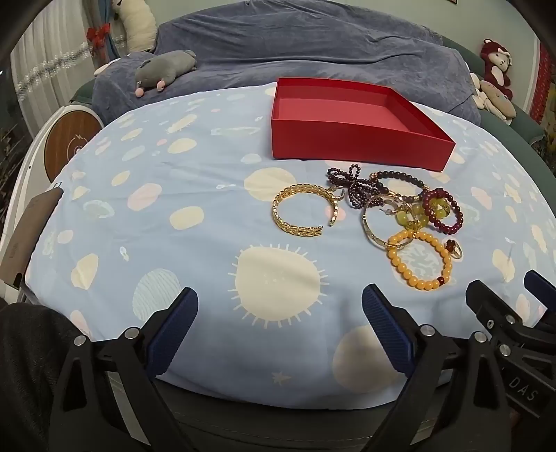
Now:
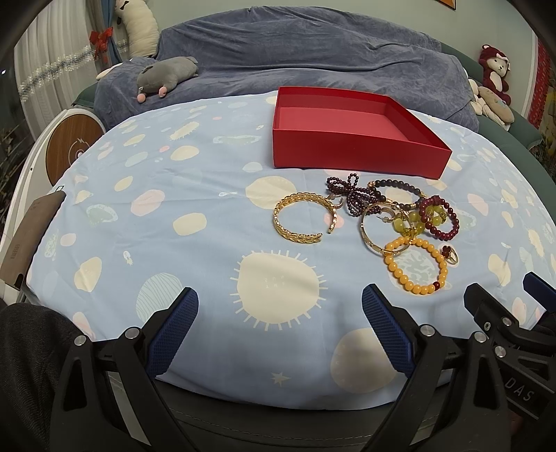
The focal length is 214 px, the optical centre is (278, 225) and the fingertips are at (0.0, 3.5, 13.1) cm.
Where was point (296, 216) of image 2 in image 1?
[296, 208]
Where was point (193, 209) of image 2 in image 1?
[190, 202]
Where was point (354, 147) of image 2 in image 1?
[356, 138]
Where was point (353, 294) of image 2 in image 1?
[356, 289]
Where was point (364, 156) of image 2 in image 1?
[366, 147]
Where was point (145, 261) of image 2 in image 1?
[141, 256]
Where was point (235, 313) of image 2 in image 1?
[233, 310]
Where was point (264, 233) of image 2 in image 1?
[263, 226]
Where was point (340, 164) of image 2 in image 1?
[340, 155]
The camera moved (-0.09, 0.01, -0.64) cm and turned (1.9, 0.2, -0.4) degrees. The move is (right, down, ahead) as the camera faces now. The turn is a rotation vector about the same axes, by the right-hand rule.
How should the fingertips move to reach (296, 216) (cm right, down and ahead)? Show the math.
Same point in image 1: (296, 208)
Lens distortion: small
With the camera's turn undone = (296, 208) rotated by (-1.9, -0.2, 0.4) degrees = (295, 215)
Parallax in x = 295 - 296 = -1 px, too small to triangulate
Depth by eye ≈ 20.0 cm
Right of the camera = (x - centre x) * depth / focal length = (296 - 278) * 20.0 / 214 = 1.7 cm
Down from the camera = (y - centre y) * depth / focal length = (216 - 225) * 20.0 / 214 = -0.8 cm
Offset = (right, down, depth) - fingertips = (1.7, -0.8, 20.0) - (0.0, 3.5, 13.1) = (1.7, -4.3, 6.9) cm
Between the fingers? no
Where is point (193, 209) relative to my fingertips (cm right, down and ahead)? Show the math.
Same point in image 1: (190, 202)
Lens distortion: small
With the camera's turn undone = (190, 202) rotated by (-1.9, -0.2, 0.4) degrees = (190, 209)
Parallax in x = 190 - 193 = -3 px, too small to triangulate
Depth by eye ≈ 21.0 cm
Right of the camera ≈ -8.8 cm
Down from the camera ≈ -1.7 cm
Offset = (right, down, depth) - fingertips = (-8.8, -1.7, 21.0) - (0.0, 3.5, 13.1) = (-8.8, -5.2, 7.9) cm
Between the fingers? no
